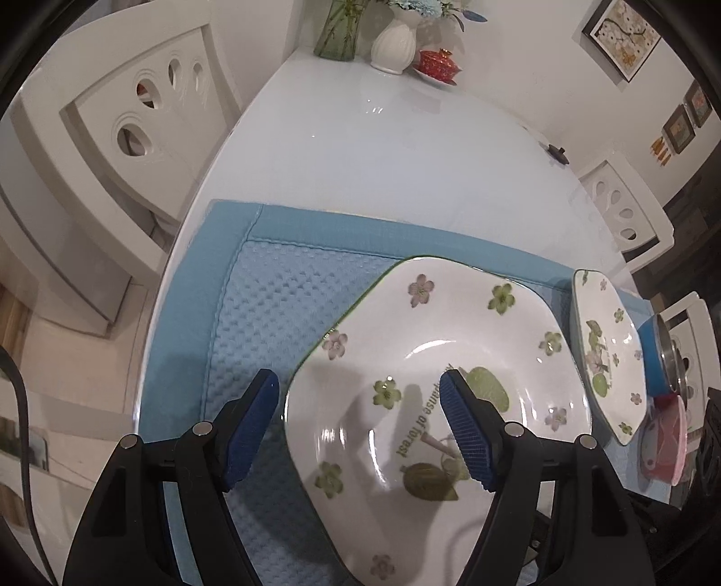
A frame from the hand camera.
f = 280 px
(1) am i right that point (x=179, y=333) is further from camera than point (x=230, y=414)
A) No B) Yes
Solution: B
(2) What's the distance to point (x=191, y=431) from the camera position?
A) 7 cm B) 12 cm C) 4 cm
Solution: A
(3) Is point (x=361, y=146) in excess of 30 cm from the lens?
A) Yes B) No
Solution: B
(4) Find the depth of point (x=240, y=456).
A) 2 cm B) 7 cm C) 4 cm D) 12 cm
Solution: B
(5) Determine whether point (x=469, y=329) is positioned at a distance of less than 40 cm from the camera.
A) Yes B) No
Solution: A
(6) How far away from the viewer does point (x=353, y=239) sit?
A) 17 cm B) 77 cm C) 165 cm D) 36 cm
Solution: A
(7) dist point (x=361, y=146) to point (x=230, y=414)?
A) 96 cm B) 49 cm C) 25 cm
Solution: C
